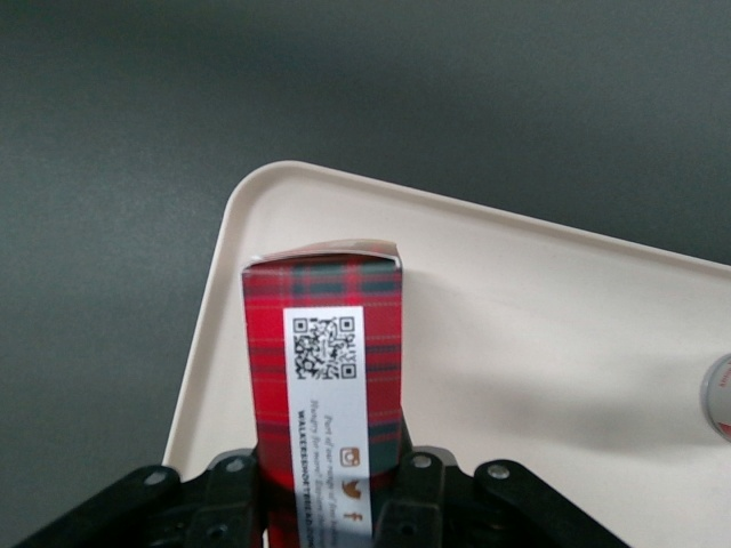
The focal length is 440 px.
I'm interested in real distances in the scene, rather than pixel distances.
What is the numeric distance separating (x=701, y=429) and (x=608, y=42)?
0.234 m

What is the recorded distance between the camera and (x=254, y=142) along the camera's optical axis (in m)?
0.250

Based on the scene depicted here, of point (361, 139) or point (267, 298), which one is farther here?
point (361, 139)

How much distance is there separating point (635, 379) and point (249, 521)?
0.244 meters

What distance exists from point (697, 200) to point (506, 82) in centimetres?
13.4

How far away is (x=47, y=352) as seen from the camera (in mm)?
239

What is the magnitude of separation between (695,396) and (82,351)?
1.139 feet

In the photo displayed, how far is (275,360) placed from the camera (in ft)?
0.363

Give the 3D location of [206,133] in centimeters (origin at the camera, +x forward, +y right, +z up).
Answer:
(24.9, -9.2, 8.3)

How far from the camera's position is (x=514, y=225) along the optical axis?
254 millimetres

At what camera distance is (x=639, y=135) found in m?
0.262

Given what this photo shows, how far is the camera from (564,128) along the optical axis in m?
0.260

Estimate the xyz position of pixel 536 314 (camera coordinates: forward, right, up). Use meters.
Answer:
(0.253, 0.096, -0.020)

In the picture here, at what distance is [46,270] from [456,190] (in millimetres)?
232

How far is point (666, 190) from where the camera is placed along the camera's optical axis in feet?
0.858

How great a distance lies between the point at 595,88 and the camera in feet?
0.859

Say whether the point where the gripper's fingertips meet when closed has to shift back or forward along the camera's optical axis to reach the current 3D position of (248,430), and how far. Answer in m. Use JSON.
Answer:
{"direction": "forward", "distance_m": 0.078}

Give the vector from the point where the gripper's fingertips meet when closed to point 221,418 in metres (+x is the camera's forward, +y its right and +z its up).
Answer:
(0.078, -0.069, -0.023)

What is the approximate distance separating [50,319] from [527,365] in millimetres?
265

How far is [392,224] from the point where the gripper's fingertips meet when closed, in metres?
0.124

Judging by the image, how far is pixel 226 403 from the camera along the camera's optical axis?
242 mm

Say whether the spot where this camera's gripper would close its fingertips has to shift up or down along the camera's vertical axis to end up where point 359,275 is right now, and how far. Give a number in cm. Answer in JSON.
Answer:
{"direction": "up", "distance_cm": 5.3}

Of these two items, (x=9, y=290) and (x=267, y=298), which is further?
(x=9, y=290)

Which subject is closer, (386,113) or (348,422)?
(348,422)

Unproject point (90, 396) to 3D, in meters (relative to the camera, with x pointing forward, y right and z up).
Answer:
(0.239, -0.151, -0.064)
